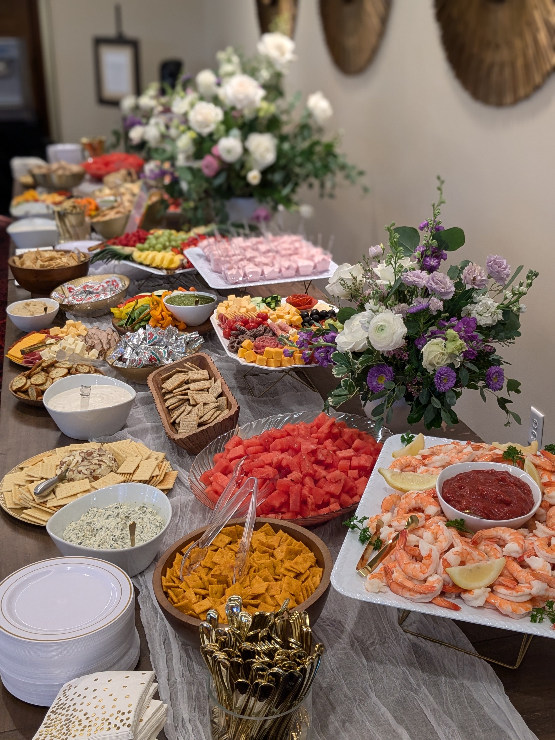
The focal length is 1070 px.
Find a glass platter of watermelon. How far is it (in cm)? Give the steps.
Pixel: (295, 464)
Edge pixels: (190, 471), (377, 458)
Span in the image = √((377 - 190)² + (471 - 458)²) = 187 px
True span ≈ 33.2 cm
Distance = focal length × true span / span in the image = 1070 × 33.2 / 187 = 190.0 cm
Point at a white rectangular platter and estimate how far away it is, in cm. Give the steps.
Pixel: (243, 283)
Edge pixels: (189, 260), (331, 276)
Span in the image = √((331 - 189)² + (276 - 260)²) = 143 px
True span ≈ 36.9 cm
Distance = focal length × true span / span in the image = 1070 × 36.9 / 143 = 276.1 cm
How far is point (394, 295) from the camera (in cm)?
196.8
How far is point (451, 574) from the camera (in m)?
1.542
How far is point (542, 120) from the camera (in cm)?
257.8
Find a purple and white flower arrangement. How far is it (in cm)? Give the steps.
Pixel: (424, 325)
Edge pixels: (326, 405), (504, 258)
Span in the image = √((504 - 326)² + (405 - 258)²) = 231 px
True span ≈ 42.0 cm
Distance = focal length × true span / span in the image = 1070 × 42.0 / 231 = 194.5 cm
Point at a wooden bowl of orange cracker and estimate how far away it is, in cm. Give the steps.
Pixel: (253, 585)
Edge pixels: (155, 593), (330, 557)
Span in the image = √((330 - 155)² + (593 - 557)²) = 179 px
True span ≈ 27.3 cm
Distance = focal length × true span / span in the image = 1070 × 27.3 / 179 = 163.2 cm
